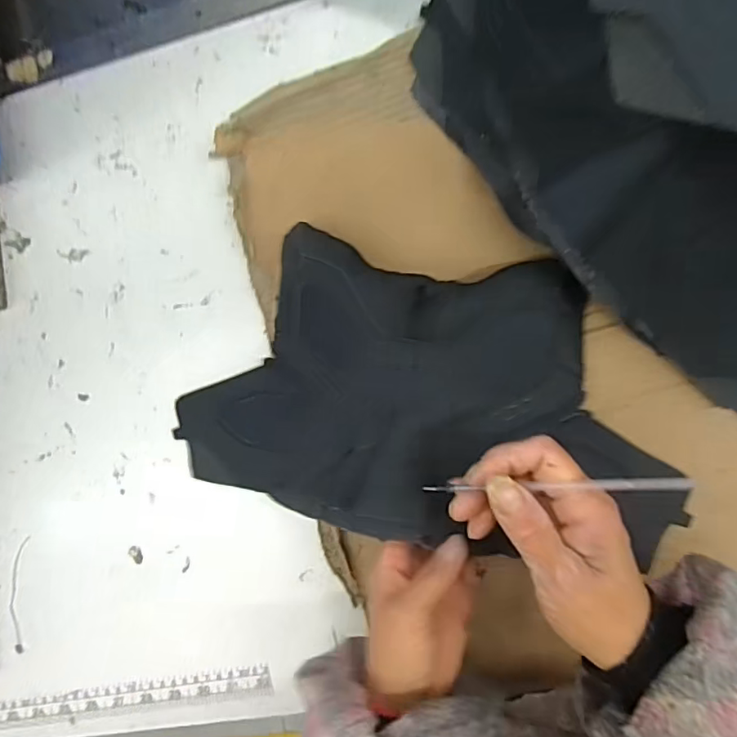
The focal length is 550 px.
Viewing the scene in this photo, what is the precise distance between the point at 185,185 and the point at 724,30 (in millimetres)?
360

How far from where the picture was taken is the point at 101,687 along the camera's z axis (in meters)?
0.45

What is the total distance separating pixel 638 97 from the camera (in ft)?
0.75

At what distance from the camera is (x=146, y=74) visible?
17.18 inches

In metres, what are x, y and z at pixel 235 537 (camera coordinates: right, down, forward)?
(-0.105, 0.133, 0.434)

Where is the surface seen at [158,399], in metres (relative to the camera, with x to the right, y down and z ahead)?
(-0.167, 0.024, 0.437)

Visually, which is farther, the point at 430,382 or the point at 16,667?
the point at 16,667

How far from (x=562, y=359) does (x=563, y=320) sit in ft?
0.09

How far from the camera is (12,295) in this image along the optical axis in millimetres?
461

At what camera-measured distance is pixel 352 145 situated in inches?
16.10

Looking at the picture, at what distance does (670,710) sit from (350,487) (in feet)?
0.65

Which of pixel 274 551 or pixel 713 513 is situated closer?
pixel 713 513

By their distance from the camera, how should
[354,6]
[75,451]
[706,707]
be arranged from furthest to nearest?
[75,451]
[354,6]
[706,707]

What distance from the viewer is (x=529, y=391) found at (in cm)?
36.3

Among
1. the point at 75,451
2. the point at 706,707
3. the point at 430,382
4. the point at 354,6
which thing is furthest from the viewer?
the point at 75,451

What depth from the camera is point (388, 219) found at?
0.41m

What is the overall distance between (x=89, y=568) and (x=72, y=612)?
0.04 m

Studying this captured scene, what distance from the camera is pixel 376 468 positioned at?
1.152 ft

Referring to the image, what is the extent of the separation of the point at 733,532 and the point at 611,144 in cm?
26.4

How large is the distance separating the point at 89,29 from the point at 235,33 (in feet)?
0.46

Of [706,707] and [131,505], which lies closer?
[706,707]

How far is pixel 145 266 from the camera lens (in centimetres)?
43.8

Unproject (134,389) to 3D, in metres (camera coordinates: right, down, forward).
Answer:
(-0.188, 0.017, 0.441)
